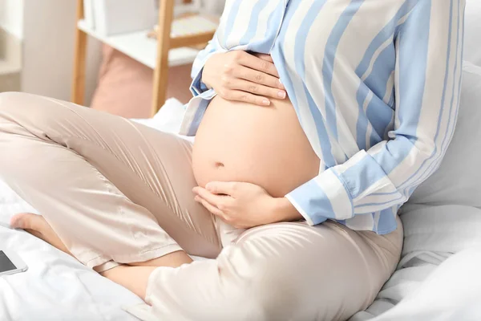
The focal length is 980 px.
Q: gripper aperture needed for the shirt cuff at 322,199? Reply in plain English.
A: Close to 0.10 meters.
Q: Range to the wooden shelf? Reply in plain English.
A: 3.17 meters.
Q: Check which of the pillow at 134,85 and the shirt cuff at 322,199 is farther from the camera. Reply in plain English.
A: The pillow lies farther out.
